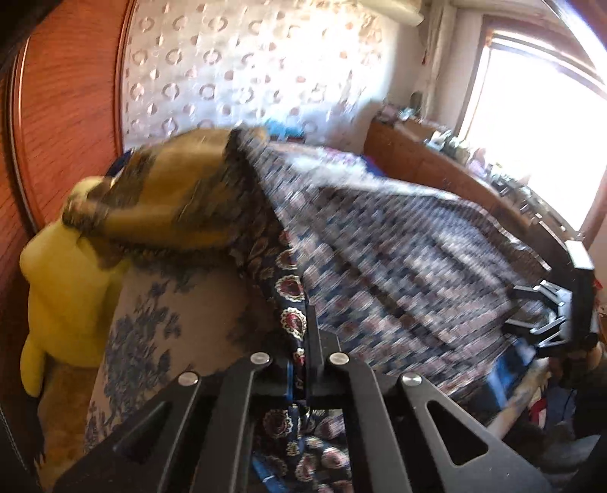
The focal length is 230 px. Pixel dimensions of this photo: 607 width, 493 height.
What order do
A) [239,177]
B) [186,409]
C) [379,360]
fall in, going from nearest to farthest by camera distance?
[186,409] → [379,360] → [239,177]

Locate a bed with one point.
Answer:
(152, 303)

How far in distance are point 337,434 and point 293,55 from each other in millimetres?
2186

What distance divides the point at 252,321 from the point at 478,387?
0.21 metres

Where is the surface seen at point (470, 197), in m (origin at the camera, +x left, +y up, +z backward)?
(-1.080, 0.341, -1.179)

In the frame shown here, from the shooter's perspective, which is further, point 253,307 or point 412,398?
point 253,307

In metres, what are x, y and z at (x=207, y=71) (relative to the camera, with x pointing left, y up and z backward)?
(0.759, 1.441, -1.326)

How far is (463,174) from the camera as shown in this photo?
47.38 inches

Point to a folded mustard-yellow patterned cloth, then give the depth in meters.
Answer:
(178, 201), 0.180 meters

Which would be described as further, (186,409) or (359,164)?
(359,164)

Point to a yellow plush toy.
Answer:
[65, 277]

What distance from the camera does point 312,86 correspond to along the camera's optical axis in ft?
5.46

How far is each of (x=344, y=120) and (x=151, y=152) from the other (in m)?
2.15

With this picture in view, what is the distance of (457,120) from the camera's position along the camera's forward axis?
1.47 meters

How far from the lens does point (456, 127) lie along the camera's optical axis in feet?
4.94

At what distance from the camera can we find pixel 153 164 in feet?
0.66

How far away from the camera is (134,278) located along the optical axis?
0.547ft

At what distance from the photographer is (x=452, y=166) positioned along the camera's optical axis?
1.28 m

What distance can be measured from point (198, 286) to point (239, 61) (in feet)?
6.53

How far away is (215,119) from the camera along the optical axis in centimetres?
164.7
